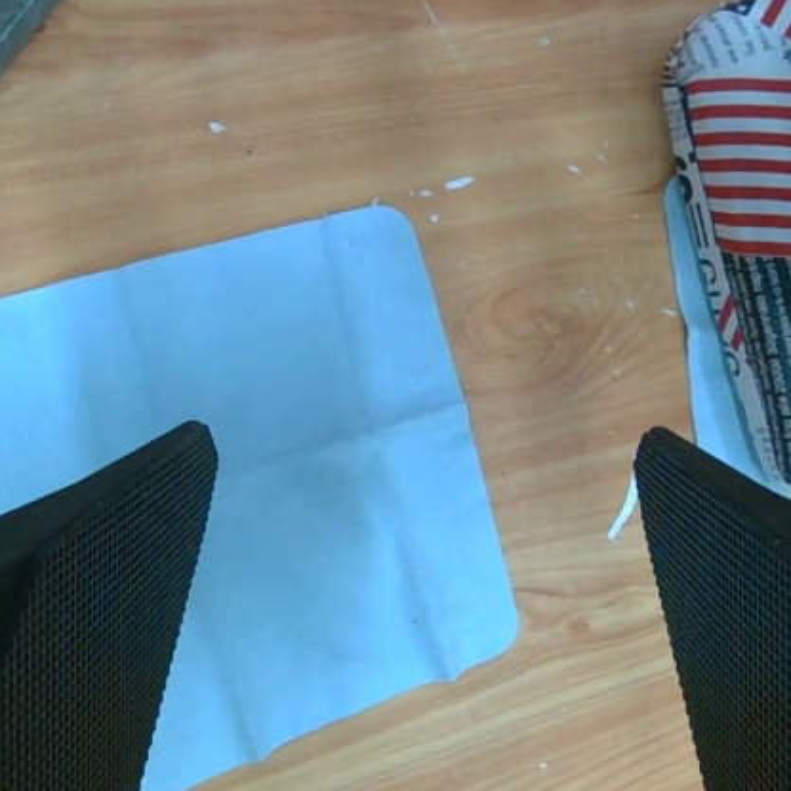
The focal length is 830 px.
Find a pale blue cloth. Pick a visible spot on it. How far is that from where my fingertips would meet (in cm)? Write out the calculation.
Where the fingertips would meet: at (420, 444), depth ≈ 14.9 cm
Pale blue cloth: at (265, 334), depth ≈ 22.3 cm
Forward = object depth − fingertip depth = 22.3 − 14.9 = 7.4 cm
Right of the fingertips ≈ -4.2 cm
Down from the fingertips ≈ -2.0 cm
Total distance = √(forward² + right² + down²) = √(7.4² + (-4.2)² + (-2.0)²) = 8.7 cm
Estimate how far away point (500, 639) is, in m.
0.238
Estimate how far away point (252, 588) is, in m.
0.219
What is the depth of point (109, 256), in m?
0.213
